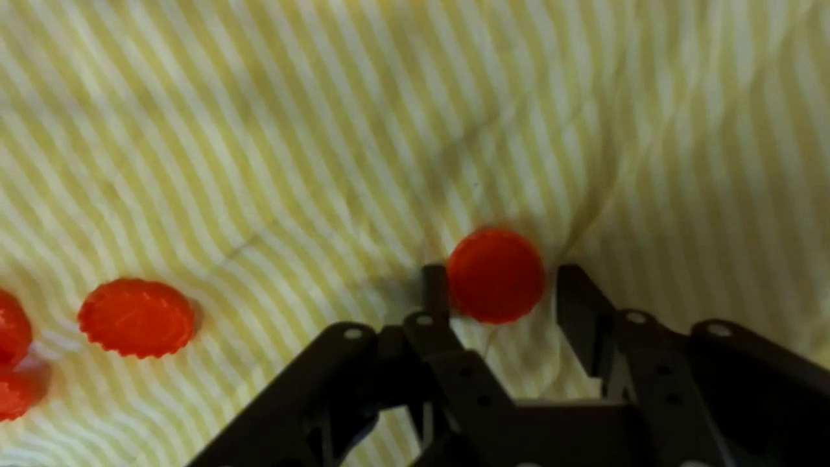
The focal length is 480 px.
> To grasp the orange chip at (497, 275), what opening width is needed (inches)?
1.3 in.
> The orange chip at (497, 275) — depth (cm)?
15.0 cm.
